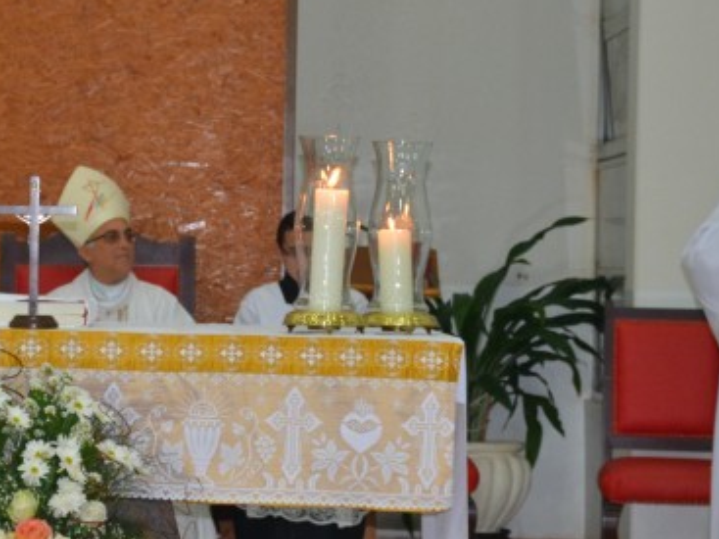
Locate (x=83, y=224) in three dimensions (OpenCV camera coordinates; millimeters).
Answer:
(-891, -145, 6029)

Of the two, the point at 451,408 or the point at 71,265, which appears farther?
the point at 71,265

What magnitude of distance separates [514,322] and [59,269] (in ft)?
6.64

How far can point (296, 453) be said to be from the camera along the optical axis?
14.7 ft

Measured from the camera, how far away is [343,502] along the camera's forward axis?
4466mm

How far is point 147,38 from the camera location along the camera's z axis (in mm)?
8728

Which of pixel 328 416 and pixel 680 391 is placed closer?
pixel 328 416

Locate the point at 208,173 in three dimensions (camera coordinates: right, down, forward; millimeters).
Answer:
(-700, -447, 8729)

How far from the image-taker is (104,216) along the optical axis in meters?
5.92

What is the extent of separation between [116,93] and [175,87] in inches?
10.9

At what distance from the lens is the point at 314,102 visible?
881 centimetres

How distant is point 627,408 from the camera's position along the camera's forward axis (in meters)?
7.54

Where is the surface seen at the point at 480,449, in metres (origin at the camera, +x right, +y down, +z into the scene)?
(0.50, 0.76, 8.02)

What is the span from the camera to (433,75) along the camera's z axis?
8836 millimetres

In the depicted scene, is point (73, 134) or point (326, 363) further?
point (73, 134)

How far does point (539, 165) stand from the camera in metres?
8.86

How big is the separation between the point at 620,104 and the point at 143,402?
446 cm

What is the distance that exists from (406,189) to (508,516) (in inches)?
147

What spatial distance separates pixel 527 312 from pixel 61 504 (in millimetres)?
4273

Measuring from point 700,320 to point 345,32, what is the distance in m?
2.30

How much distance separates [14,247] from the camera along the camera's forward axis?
26.2 feet
